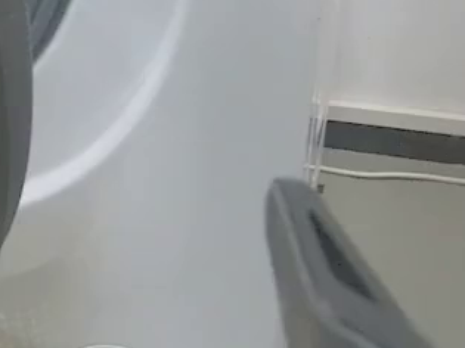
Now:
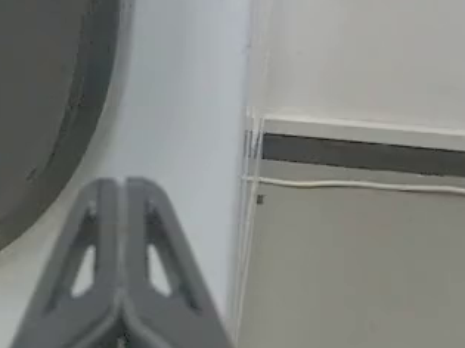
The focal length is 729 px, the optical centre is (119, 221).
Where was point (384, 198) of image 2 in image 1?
[454, 191]
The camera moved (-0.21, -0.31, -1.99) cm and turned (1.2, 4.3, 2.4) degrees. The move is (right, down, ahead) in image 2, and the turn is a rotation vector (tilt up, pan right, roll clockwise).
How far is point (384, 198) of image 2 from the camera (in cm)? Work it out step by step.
In image 1: (454, 191)
Lens distortion: small
Corrected for the turn = (454, 191) rotated by (-1.2, -4.3, -2.4) degrees = (388, 195)
Disparity in x = 388 - 384 = 4 px, too small to triangulate
Depth ≈ 95.1 cm
